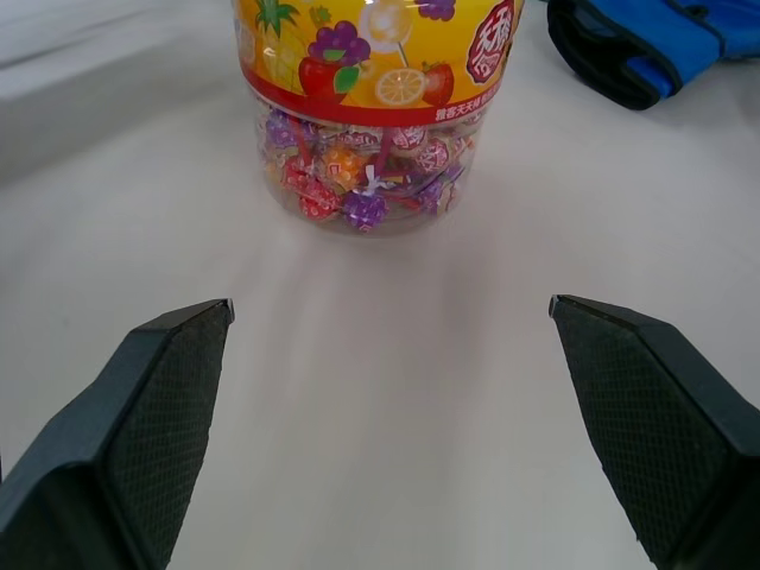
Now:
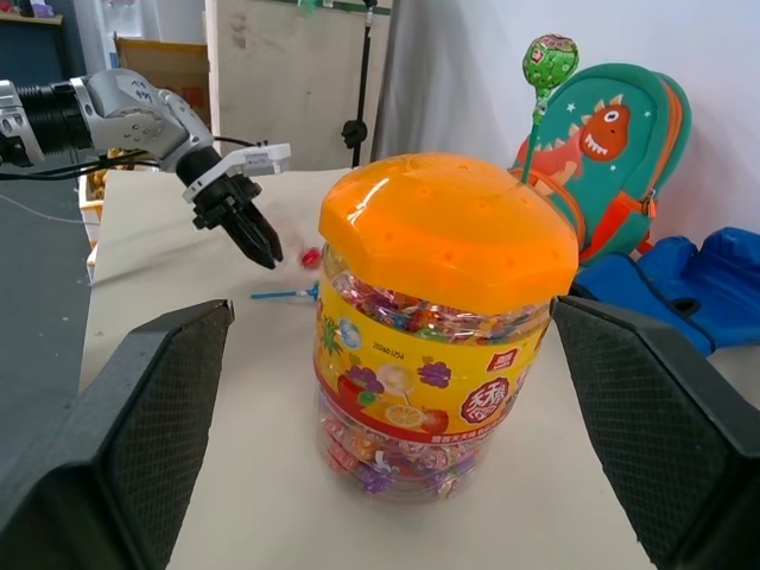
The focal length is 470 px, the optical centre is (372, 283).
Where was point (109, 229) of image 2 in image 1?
out of view
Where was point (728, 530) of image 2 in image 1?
on the gripper
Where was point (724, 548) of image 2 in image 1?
on the gripper
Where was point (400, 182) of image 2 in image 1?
out of view
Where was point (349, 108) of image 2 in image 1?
out of view
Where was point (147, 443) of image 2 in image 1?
on the gripper
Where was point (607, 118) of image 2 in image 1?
out of view
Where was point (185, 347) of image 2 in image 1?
on the gripper
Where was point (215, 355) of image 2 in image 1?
on the gripper
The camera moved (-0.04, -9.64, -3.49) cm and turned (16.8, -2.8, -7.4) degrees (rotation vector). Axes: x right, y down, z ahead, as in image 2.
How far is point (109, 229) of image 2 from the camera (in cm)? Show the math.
Same point in image 1: out of view, so can't triangulate
Depth ≈ 57.2 cm
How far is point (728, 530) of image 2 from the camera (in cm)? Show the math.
Same point in image 1: it moves with the camera, so can't triangulate
Depth ≈ 5.8 cm
